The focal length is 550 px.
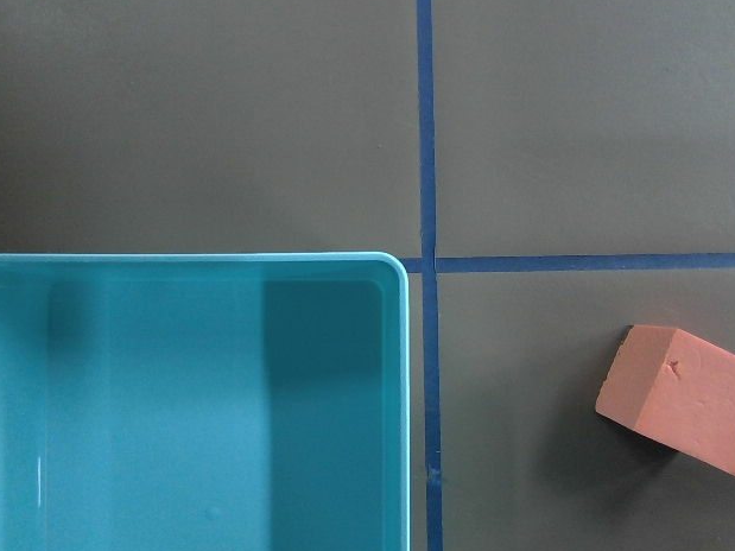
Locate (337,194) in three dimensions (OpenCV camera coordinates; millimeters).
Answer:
(-20, -54, 366)

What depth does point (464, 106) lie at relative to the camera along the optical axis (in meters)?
0.37

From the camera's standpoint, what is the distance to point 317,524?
35.7 cm

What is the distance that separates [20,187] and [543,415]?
0.38 metres

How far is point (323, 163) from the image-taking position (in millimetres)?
366

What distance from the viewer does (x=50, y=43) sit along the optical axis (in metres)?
0.37

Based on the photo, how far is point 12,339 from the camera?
1.127 ft

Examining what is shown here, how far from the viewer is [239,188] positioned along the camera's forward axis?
0.37 m

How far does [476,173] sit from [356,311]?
0.395 feet

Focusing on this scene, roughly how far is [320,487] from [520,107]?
0.28 metres

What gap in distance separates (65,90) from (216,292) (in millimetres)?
171

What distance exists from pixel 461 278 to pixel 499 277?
0.03m

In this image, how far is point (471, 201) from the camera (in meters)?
0.36

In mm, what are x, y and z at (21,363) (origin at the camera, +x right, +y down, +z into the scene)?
(-219, 56, 350)

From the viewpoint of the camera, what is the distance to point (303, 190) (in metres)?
0.37

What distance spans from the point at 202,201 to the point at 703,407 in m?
0.32

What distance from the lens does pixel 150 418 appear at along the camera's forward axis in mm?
360

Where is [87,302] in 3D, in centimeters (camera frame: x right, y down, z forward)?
(-18.4, 1.8, 36.3)
